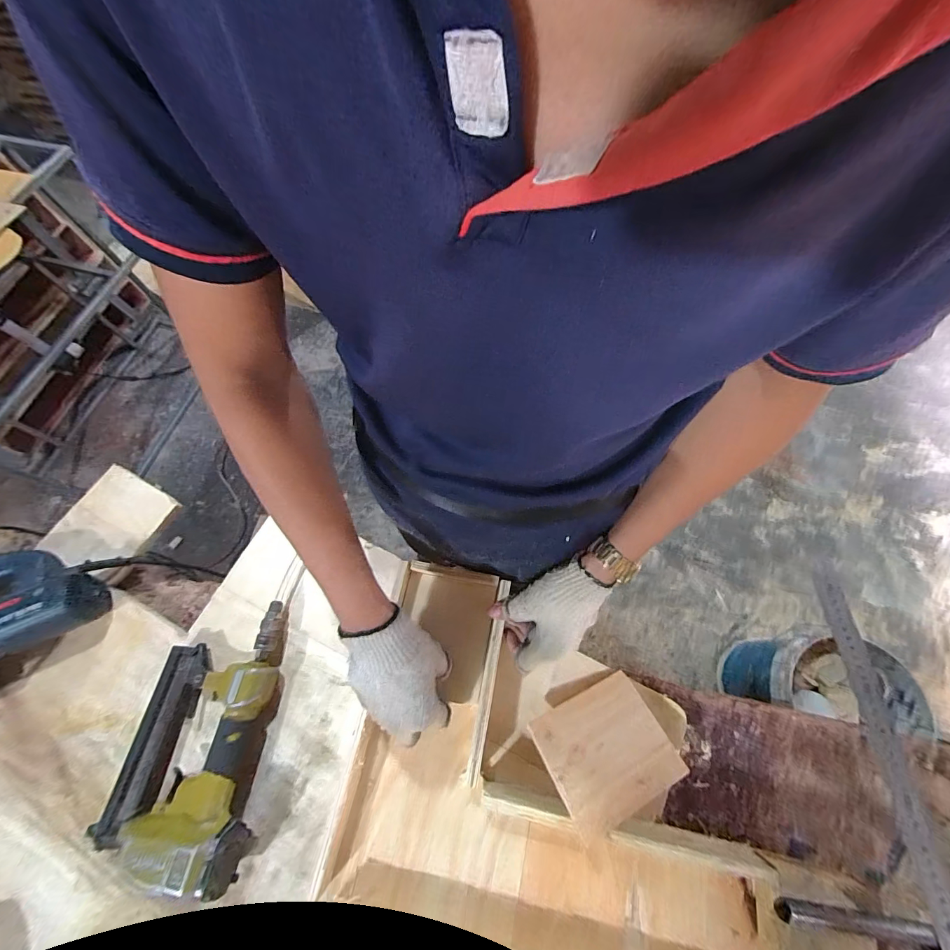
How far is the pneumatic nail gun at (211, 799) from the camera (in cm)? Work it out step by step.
Opposite edges: (277, 602), (146, 889)
Real span: about 34.1 cm
Span in the image = sqrt((277 - 146)^2 + (889 - 602)^2) = 315 px
Focal length: about 400 px
Distance from the camera = focal length * real span / span in the image = 400 * 34.1 / 315 = 43.3 cm
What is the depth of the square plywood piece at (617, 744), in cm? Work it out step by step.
Opposite edges: (570, 696), (636, 815)
Real span: about 14.1 cm
Span in the image = sqrt((636 - 570)^2 + (815 - 696)^2) = 136 px
Distance from the camera = focal length * real span / span in the image = 400 * 14.1 / 136 = 41.5 cm
